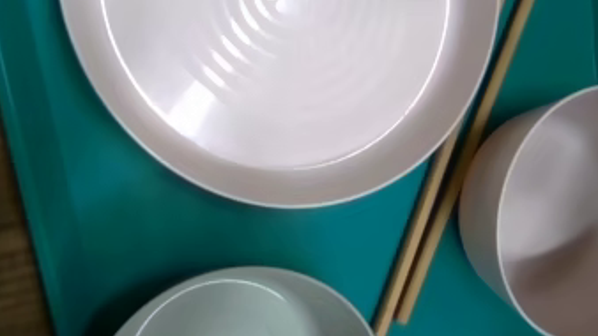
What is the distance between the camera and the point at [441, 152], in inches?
About 11.1 in
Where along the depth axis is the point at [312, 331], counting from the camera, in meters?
About 0.261 m
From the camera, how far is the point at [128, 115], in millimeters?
About 228 mm
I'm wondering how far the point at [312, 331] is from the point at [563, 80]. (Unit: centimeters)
About 18.7 cm
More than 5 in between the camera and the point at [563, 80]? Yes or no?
Yes
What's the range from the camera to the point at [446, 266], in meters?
About 0.293 m
